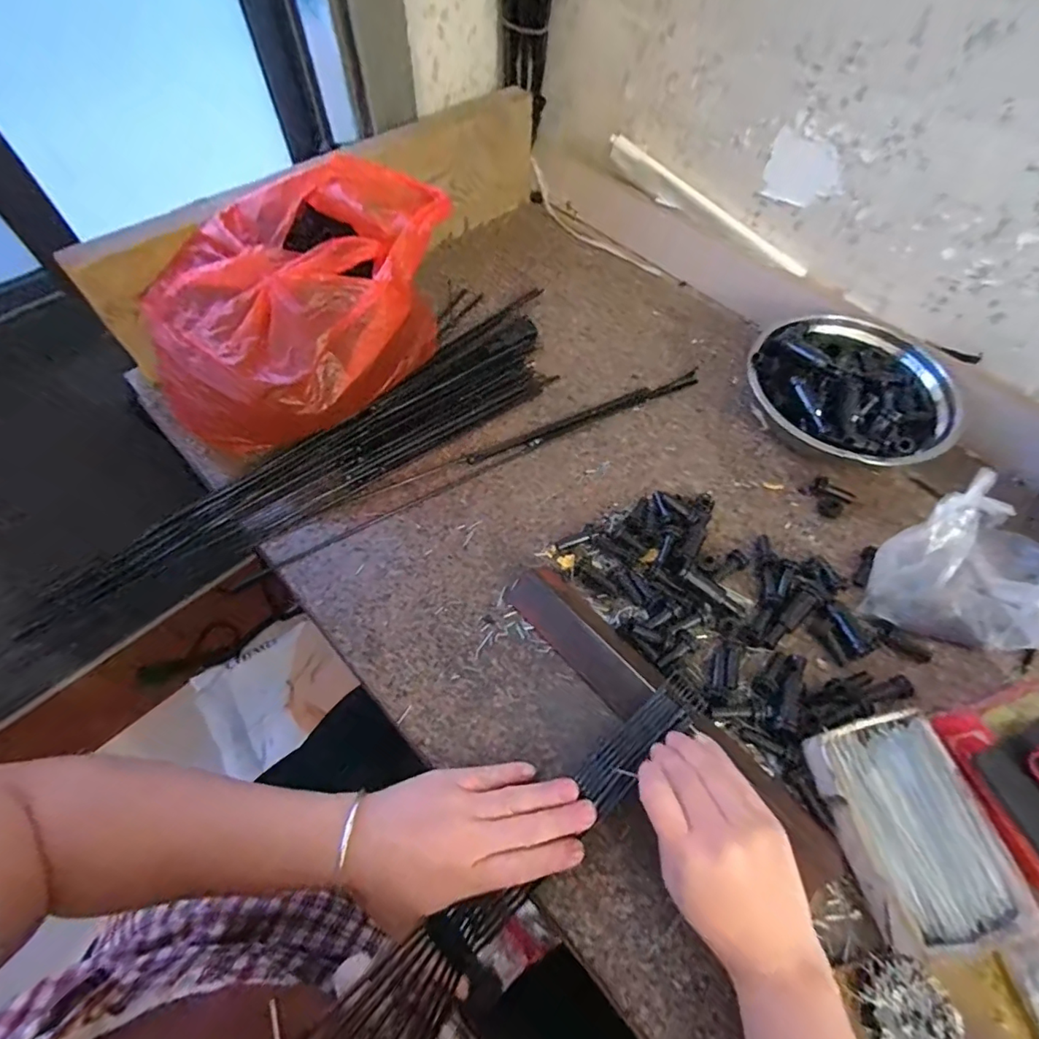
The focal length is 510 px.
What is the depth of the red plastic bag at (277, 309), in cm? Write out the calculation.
Edge pixels: (151, 344), (452, 205)
True size ≈ 31.3 cm
Size in the image = √((452 − 151)² + (344 − 205)²) = 332 px
Depth = focal length × true size / size in the image = 510 × 31.3 / 332 = 48.1 cm
